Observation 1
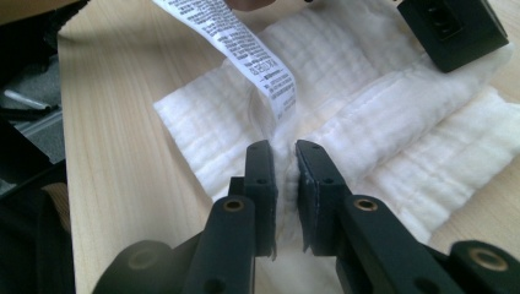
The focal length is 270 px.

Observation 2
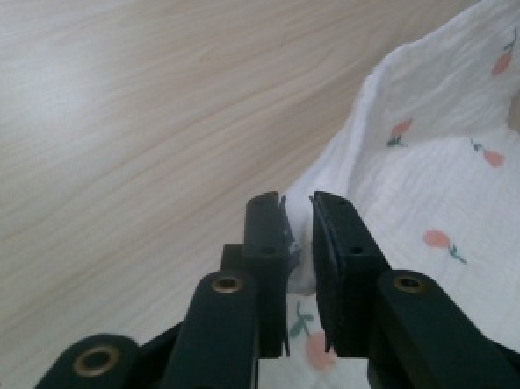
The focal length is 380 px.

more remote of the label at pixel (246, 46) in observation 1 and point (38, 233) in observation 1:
point (38, 233) in observation 1
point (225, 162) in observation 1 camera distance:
12.5 centimetres
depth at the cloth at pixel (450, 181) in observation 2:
23.8 centimetres
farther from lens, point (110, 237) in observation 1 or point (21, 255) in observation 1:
point (21, 255) in observation 1
